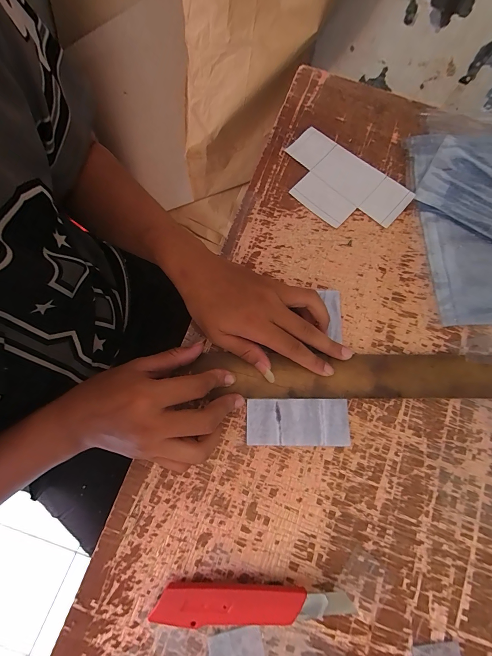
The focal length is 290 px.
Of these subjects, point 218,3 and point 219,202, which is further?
point 219,202

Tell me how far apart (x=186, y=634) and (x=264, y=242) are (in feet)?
1.292

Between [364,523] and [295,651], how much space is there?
12.3cm

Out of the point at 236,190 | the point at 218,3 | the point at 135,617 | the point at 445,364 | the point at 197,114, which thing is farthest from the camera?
the point at 236,190

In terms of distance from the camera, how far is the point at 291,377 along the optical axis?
12.16 inches

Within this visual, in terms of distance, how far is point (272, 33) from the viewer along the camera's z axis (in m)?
0.632

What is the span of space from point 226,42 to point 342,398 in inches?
32.20

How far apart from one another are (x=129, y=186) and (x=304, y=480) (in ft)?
1.269

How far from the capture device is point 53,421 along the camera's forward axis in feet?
0.882

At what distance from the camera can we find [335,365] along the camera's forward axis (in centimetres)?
31.0

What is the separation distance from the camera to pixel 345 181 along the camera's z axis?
0.376 metres

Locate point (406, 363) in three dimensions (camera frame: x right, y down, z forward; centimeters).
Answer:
(17.4, 3.8, 31.4)

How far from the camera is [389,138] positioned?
0.400 meters

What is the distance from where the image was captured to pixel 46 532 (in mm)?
1048

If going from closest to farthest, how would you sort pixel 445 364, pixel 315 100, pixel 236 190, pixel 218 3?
pixel 445 364 → pixel 315 100 → pixel 218 3 → pixel 236 190

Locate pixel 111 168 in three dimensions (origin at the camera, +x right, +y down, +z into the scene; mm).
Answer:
(-167, -198, 359)

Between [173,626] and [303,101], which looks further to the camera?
[303,101]

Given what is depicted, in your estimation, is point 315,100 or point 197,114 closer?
point 315,100

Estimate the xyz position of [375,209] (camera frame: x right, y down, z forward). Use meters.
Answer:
(0.162, -0.149, 0.364)

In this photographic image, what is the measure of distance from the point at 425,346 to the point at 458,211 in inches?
7.07

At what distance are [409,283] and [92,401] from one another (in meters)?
0.363

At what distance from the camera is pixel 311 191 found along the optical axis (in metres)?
0.370

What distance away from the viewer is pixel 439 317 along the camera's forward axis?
1.106ft
